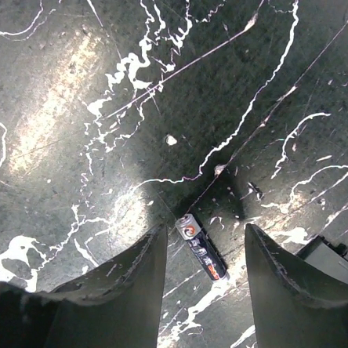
Can I get the width of the battery at (201,249), in centimetres? Round it.
=> ~1 cm.
What is the depth value of the table at (51,102), in centimetres? Round it.
=> ~14 cm.
The battery at (201,249) — depth, in centimetres? Round it.
=> ~16 cm.
